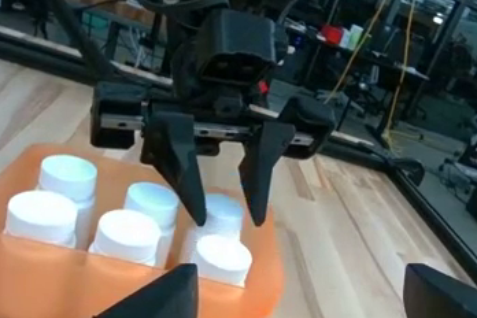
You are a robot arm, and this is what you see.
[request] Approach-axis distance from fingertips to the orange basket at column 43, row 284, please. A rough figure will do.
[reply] ~0.12 m.
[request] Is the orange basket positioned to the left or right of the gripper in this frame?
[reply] Left.
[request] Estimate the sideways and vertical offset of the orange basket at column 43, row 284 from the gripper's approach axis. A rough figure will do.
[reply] 0.13 m to the left, 0.07 m down.
